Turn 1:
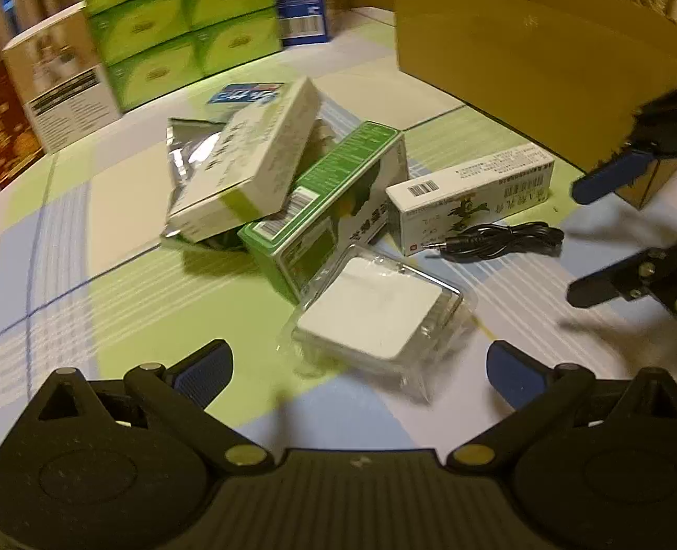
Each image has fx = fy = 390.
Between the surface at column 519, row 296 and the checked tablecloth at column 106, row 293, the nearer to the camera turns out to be the surface at column 519, row 296.
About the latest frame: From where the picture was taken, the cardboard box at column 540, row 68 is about 0.254 m away.
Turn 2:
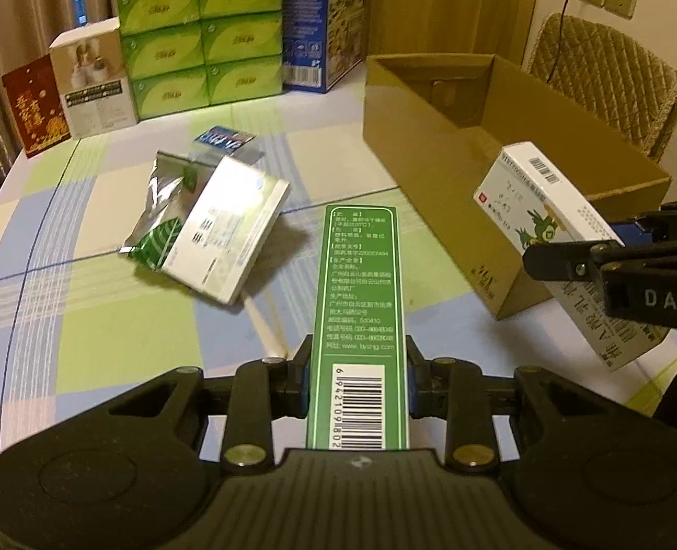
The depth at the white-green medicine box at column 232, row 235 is 0.325 m.
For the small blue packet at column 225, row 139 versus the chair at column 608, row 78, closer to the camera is the small blue packet.
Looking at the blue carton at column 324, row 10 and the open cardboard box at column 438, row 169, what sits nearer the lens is the open cardboard box.
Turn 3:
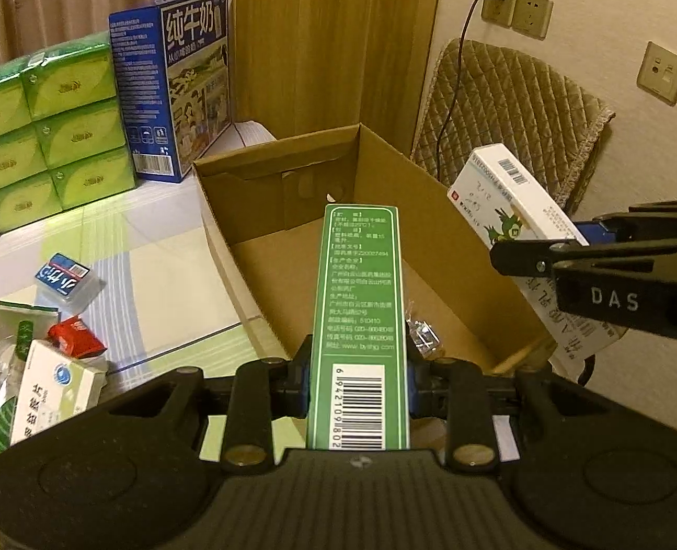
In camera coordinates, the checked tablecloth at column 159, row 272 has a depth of 0.432 m.
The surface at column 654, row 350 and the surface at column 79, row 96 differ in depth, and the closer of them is the surface at column 79, row 96.
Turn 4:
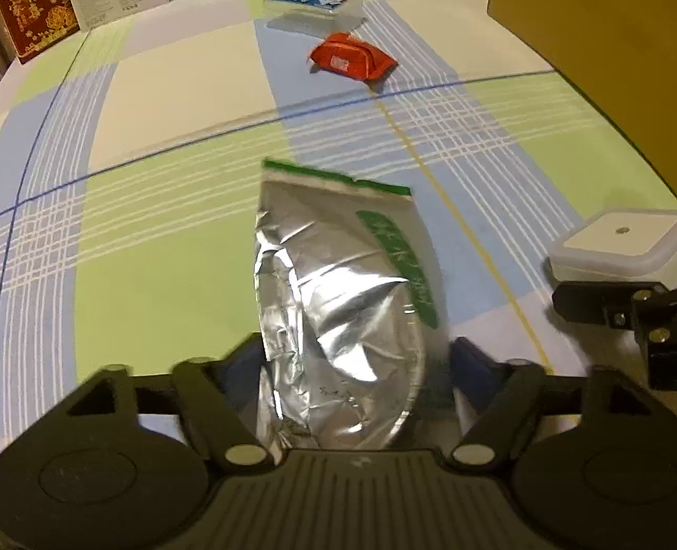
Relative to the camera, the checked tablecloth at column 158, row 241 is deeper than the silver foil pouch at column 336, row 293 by 0.067 m.
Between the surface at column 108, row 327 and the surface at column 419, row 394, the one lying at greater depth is the surface at column 108, row 327.
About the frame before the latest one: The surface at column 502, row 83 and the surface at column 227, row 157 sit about 0.574 m from each other.
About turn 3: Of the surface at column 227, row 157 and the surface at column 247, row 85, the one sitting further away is the surface at column 247, row 85.
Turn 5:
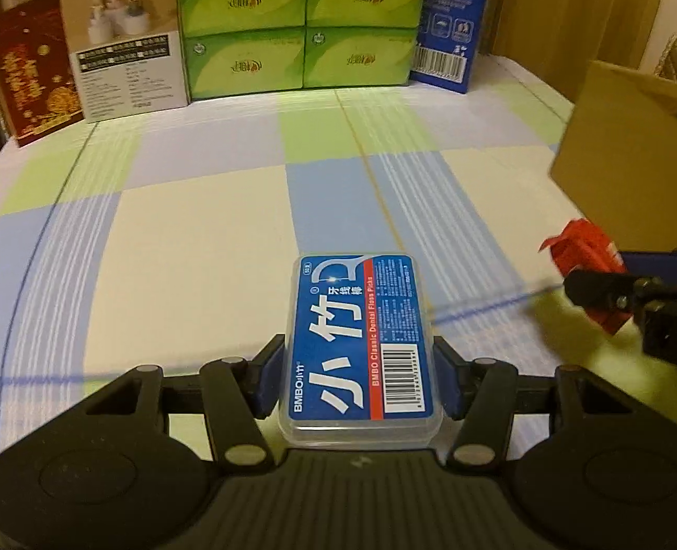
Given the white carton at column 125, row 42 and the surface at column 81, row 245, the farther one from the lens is the white carton at column 125, row 42.
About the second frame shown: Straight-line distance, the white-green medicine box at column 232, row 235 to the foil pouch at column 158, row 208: 0.107 m.
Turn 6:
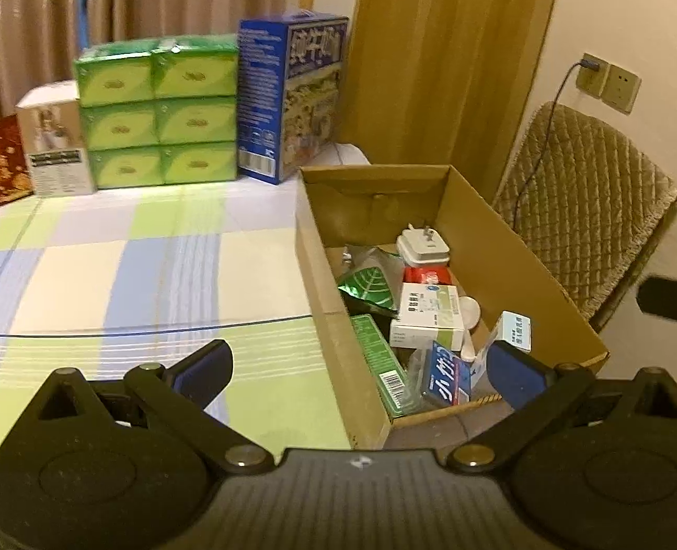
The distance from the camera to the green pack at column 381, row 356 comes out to 0.344 m.
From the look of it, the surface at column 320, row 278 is 0.361 m from the camera.
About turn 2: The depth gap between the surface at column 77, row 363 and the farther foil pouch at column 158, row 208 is 0.081 m.
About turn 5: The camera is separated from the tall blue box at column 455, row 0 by 0.350 m.
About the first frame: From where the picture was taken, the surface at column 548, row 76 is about 0.253 m away.
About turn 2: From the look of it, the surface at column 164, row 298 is 0.340 m from the camera.
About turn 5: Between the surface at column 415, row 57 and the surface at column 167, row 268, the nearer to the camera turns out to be the surface at column 167, row 268.
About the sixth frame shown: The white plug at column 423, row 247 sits 0.510 m from the camera.
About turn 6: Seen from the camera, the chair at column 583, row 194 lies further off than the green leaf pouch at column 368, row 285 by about 0.286 m.
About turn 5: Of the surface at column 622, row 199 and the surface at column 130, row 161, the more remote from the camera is the surface at column 130, row 161.
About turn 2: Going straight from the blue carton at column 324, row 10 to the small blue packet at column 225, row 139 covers 0.274 m.
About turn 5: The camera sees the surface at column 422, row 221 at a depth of 0.280 m.
